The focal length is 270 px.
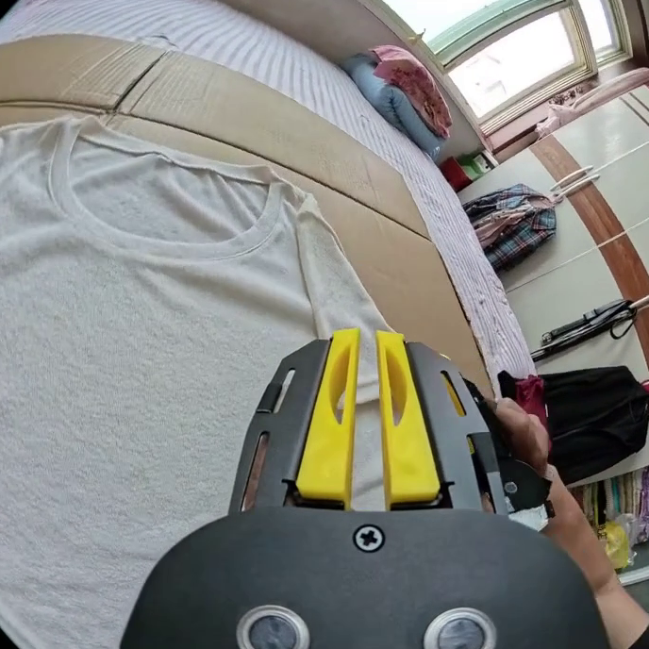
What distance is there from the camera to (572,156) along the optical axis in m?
1.369

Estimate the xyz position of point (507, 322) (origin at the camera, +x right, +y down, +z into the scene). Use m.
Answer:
(0.851, -0.017, 1.053)

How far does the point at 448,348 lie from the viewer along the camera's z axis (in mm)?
505

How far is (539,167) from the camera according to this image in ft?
5.330

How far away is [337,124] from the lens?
73.2cm

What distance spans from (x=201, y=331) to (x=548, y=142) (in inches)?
118.66

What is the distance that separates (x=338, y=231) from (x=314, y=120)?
0.402 metres

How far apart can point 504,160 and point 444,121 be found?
1341 mm

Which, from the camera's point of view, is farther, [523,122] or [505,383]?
[523,122]

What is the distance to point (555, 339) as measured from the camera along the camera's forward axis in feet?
5.051

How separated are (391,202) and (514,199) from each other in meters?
1.837

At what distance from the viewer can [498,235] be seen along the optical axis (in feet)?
5.749

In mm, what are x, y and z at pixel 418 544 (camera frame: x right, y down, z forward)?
(18, 46, 41)

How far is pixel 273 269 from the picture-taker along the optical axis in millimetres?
298

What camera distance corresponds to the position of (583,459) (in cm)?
111.2

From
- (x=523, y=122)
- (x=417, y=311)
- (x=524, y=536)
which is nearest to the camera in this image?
(x=524, y=536)

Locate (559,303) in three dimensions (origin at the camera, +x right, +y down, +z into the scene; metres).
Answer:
(1.806, -0.184, 1.541)

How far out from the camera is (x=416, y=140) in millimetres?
1439

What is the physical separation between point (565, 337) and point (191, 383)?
90.12 inches

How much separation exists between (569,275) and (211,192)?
2.346 m

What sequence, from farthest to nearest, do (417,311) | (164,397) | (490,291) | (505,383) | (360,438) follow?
(490,291)
(505,383)
(417,311)
(360,438)
(164,397)

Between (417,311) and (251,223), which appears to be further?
(417,311)
